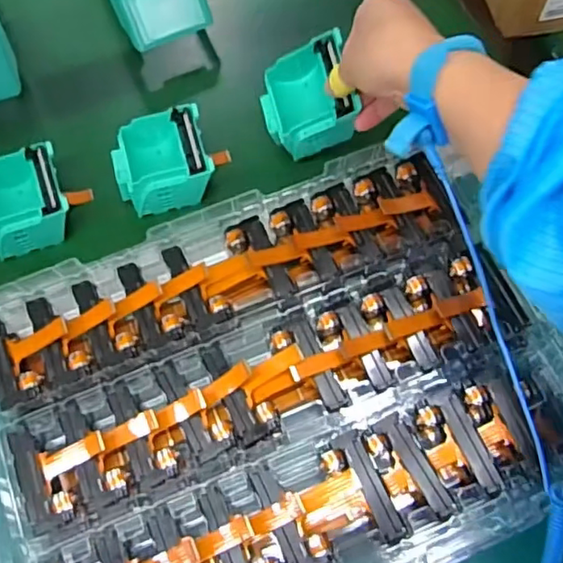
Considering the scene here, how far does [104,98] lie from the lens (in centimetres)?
59.3

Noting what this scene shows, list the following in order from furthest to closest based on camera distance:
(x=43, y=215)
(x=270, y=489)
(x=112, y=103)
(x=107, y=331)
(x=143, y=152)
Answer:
(x=112, y=103), (x=143, y=152), (x=43, y=215), (x=107, y=331), (x=270, y=489)

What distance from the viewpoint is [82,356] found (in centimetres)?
38.2

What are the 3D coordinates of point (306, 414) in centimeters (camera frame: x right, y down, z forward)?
(1.7, 9.0, 38.0)

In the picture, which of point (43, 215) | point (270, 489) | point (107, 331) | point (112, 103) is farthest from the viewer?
point (112, 103)

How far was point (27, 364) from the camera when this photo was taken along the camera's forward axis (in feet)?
1.315

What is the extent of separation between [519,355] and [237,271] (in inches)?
7.96

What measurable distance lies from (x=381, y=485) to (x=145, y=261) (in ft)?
0.727

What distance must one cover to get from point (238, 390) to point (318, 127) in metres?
0.232

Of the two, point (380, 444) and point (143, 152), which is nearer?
point (380, 444)

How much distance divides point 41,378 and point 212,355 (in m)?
0.114

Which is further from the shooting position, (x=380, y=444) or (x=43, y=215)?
(x=43, y=215)

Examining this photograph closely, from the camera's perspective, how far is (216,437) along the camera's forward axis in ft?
1.157

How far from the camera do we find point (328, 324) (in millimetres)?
381

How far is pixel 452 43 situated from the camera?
34.9cm

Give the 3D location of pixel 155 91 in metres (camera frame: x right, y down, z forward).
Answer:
(-0.121, -0.178, 0.574)

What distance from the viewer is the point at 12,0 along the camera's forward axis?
25.20 inches

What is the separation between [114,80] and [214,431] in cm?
40.1

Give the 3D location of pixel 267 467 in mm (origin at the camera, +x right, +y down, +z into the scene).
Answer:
(-9, 116, 346)

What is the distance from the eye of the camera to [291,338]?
38.2 centimetres

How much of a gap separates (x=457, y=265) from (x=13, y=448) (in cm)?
31.5

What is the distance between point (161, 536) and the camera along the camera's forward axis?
33.0cm

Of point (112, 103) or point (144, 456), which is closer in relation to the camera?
point (144, 456)
